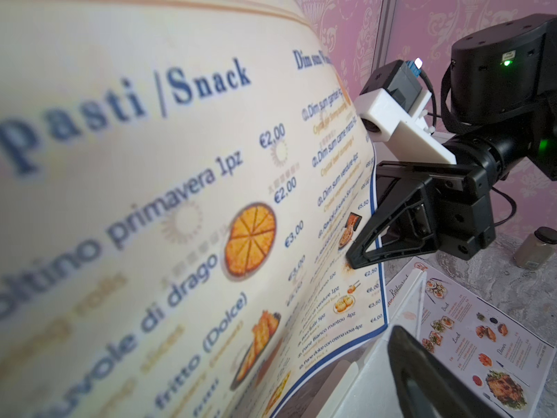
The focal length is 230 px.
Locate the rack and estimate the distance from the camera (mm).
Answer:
(360, 383), 208 mm

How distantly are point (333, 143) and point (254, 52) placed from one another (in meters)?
0.06

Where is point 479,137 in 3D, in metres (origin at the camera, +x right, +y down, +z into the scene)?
(0.185, -0.062, 0.207)

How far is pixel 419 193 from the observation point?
0.604 ft

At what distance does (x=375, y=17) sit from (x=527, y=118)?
0.61 metres

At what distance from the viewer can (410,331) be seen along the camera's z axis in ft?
0.89

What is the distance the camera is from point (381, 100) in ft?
0.53

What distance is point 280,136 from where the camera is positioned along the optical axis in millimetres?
82

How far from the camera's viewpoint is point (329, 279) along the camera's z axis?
191 millimetres

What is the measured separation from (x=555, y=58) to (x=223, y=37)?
252 millimetres

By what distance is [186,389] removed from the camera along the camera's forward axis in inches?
2.76

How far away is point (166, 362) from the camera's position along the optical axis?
2.50 inches

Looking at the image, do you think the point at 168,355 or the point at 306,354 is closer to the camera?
the point at 168,355

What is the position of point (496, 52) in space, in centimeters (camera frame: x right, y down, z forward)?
(16.4, -11.0, 16.7)

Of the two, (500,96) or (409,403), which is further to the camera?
(500,96)

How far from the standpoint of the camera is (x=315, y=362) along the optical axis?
0.654 feet

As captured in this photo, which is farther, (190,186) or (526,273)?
(526,273)

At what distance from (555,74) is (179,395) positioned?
0.30 metres
